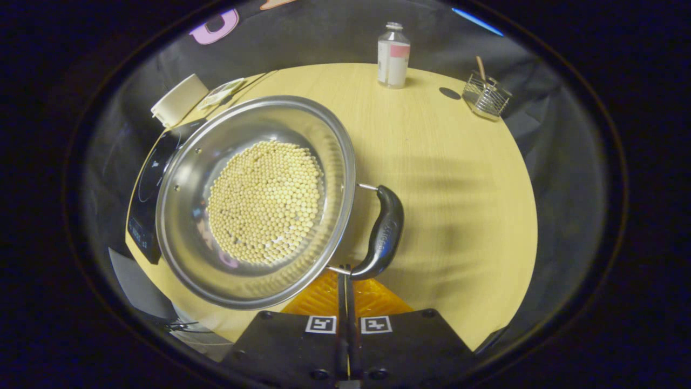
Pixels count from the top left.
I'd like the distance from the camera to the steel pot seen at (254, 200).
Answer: 21.3cm.
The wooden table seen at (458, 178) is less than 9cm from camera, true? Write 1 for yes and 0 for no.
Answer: 0
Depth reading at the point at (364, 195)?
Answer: 21.2cm.
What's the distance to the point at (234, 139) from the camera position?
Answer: 22.2cm.
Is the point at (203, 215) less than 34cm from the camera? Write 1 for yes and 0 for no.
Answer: 1
